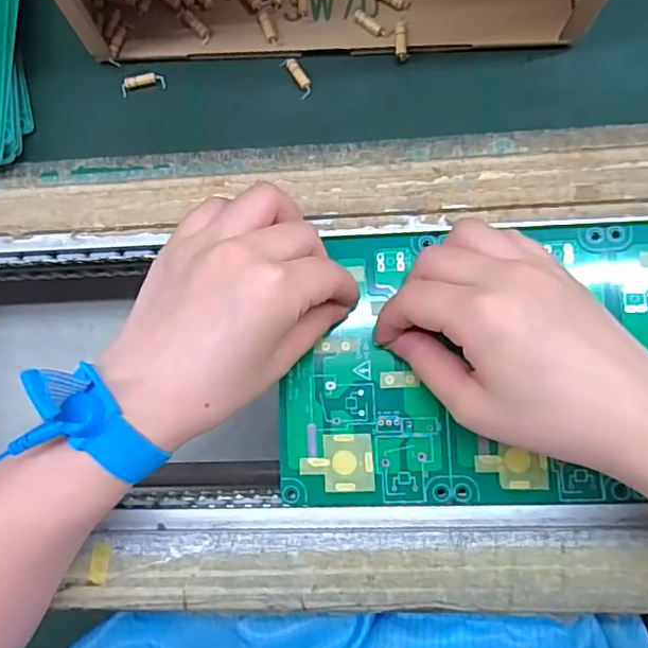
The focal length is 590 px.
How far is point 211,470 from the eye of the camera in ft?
1.221

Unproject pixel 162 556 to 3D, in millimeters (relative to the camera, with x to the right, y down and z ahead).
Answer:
(-80, 114, 283)

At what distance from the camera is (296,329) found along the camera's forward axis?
27.2 centimetres

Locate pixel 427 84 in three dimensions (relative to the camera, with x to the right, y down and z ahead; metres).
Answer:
(0.053, -0.126, 0.319)

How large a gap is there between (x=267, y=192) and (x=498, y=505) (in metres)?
0.186

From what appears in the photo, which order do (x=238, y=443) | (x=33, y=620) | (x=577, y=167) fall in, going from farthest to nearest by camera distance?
(x=238, y=443) > (x=577, y=167) > (x=33, y=620)

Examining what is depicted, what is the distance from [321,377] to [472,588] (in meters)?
0.122

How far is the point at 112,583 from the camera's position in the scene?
281 mm

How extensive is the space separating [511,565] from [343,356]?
0.413 ft

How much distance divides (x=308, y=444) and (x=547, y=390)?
4.66 inches

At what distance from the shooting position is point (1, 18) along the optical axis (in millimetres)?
308

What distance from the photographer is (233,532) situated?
0.935 ft

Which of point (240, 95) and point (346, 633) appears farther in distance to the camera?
point (346, 633)

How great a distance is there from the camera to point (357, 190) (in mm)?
311

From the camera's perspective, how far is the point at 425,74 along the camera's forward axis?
32.0cm

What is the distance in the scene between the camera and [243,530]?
28.5 cm

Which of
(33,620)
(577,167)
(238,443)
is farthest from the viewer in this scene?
(238,443)

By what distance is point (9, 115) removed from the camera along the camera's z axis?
304 millimetres

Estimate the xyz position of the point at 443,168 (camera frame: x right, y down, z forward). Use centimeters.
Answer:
(6.0, -8.0, 31.1)

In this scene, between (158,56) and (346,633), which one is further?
(346,633)

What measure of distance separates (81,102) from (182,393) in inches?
7.58

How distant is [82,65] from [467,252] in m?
0.237

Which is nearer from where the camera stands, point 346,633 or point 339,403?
point 339,403
